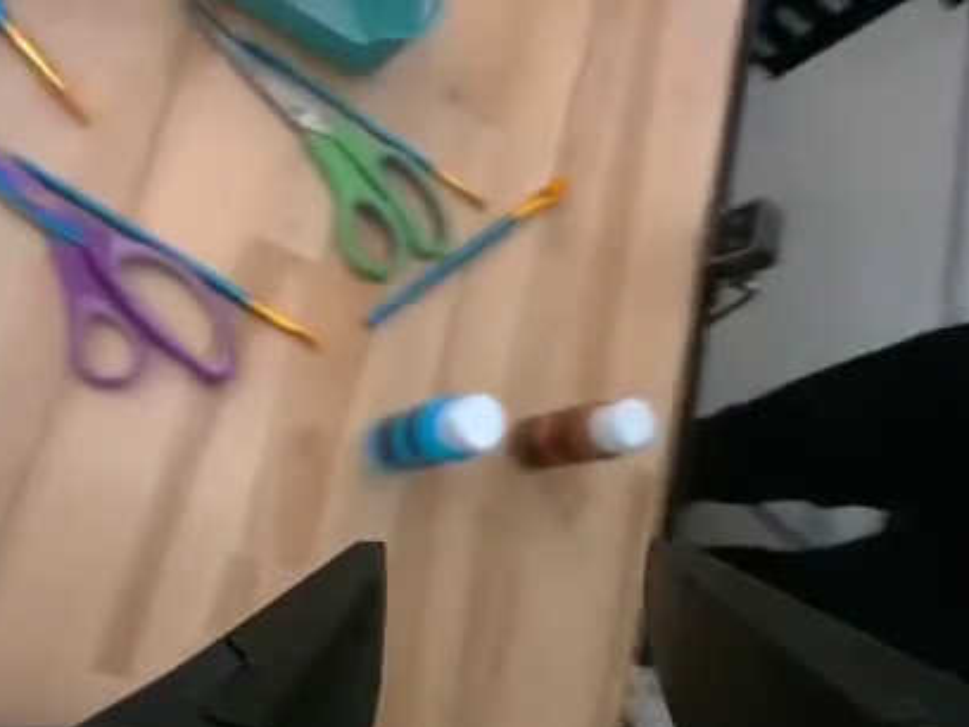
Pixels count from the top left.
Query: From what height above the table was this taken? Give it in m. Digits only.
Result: 0.407
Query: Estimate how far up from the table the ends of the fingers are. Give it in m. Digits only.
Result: 0.314
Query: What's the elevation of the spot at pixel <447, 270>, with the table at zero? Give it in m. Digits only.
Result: 0.000
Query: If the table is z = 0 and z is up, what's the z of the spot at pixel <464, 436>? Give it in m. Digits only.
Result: 0.095
